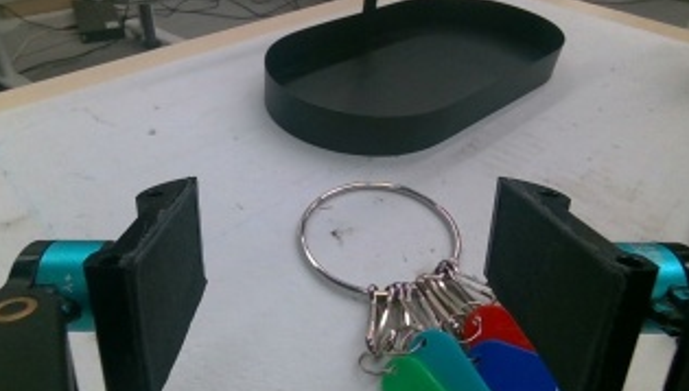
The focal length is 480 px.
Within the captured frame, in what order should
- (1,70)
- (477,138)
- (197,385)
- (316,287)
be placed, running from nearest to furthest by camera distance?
(197,385) < (316,287) < (477,138) < (1,70)

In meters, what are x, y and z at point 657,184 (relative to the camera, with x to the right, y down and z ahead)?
(0.200, -0.007, 0.322)

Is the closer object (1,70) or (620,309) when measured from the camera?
(620,309)

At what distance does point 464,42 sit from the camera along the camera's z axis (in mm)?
492

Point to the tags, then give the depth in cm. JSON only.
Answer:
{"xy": [453, 381], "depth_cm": 17.5}

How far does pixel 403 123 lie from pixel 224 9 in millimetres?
2227

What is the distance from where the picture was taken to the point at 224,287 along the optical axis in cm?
22.5

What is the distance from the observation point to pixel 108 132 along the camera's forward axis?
31.8 cm

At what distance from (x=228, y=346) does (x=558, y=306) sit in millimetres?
151

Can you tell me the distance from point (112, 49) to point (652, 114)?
6.390 feet

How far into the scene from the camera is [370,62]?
0.43m

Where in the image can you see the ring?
(381, 239)

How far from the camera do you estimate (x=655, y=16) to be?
2616mm

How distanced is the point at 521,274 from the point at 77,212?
0.797 ft

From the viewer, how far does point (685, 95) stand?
0.43 meters

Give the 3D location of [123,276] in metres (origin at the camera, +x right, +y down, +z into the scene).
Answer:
(-0.033, 0.012, 0.067)

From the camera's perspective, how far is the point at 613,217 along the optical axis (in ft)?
0.96

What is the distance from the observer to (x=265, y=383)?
0.19 metres

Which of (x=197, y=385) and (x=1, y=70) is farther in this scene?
(x=1, y=70)
